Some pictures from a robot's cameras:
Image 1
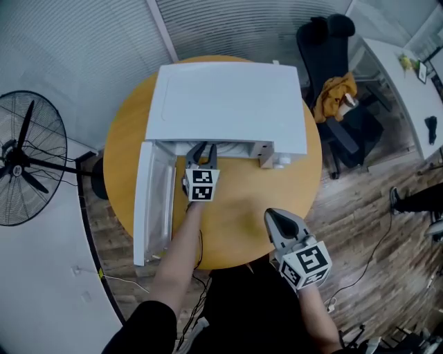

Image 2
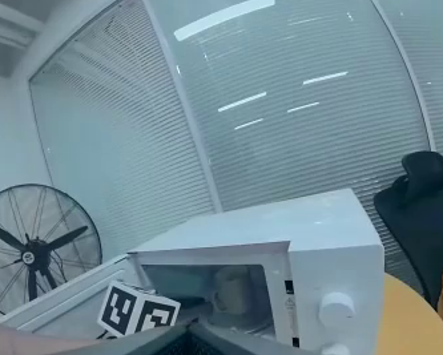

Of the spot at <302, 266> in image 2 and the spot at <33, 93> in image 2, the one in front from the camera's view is the spot at <302, 266> in image 2.
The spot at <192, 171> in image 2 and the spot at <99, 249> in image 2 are 65 cm apart.
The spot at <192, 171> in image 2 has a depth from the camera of 96 cm.
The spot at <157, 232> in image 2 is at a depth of 100 cm.
